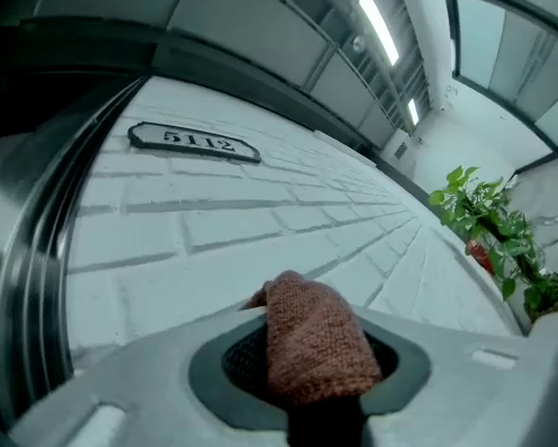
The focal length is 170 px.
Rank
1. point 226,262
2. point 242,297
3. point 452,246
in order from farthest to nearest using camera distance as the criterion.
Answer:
point 452,246 → point 226,262 → point 242,297

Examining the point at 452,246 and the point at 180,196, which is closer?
the point at 180,196

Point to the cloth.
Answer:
(314, 334)

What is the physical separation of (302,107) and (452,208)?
6.392ft

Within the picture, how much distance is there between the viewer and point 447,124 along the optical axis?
298.0cm

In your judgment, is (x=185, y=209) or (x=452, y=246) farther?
(x=452, y=246)

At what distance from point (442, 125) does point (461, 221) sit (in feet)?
16.350

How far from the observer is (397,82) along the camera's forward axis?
7.017ft

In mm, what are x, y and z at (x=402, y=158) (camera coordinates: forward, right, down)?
(3225, 2862, -1596)

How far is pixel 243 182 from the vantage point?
27.9 cm

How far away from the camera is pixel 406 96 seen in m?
2.511

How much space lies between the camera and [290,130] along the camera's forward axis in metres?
1.119

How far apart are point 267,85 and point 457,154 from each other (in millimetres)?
5100

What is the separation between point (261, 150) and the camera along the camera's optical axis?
45.0 cm

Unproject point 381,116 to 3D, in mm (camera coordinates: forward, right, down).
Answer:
(2265, 1673, -1853)

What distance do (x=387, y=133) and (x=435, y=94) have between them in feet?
8.072

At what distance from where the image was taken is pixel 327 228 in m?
0.285

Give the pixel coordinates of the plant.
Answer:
[498, 239]

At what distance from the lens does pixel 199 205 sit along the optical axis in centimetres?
19.6
